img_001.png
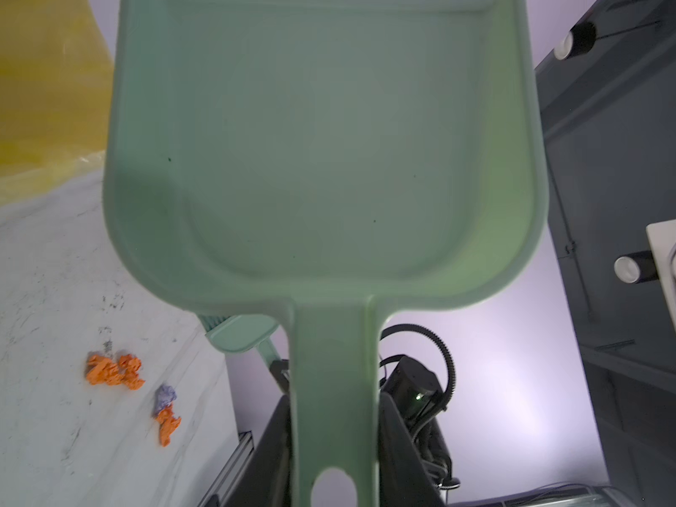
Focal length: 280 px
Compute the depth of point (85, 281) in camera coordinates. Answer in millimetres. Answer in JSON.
{"answer_mm": 420}

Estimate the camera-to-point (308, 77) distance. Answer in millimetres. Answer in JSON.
{"answer_mm": 127}

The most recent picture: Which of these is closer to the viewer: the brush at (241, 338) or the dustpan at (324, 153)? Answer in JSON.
{"answer": "dustpan"}

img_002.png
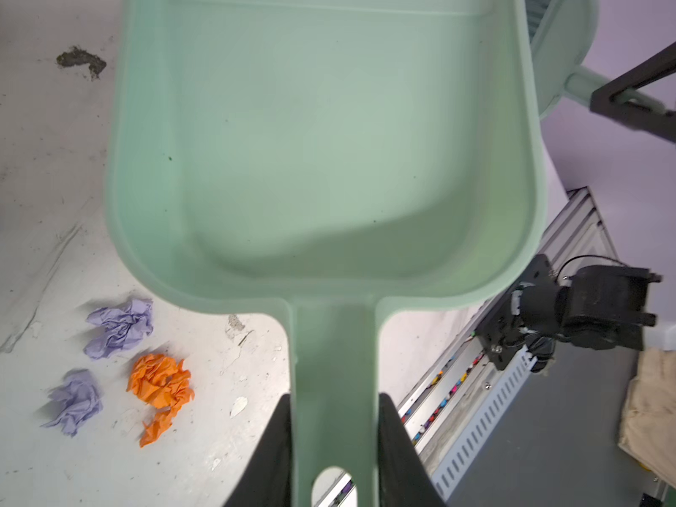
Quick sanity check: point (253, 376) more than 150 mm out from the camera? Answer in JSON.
{"answer": true}

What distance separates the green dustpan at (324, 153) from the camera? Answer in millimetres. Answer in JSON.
{"answer_mm": 129}

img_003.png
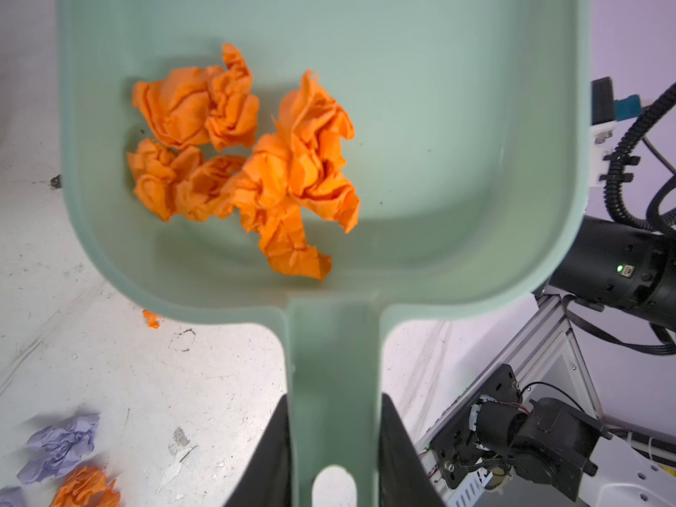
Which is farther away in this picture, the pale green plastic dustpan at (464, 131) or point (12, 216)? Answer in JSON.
{"answer": "point (12, 216)"}

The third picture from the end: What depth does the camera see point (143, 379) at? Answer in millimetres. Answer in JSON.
{"answer_mm": 492}

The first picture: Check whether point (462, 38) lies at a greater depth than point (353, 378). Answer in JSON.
{"answer": true}

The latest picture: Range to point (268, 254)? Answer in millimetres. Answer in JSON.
{"answer_mm": 92}

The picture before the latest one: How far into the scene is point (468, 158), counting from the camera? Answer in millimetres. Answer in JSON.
{"answer_mm": 127}

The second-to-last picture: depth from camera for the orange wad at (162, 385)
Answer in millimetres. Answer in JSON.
{"answer_mm": 228}

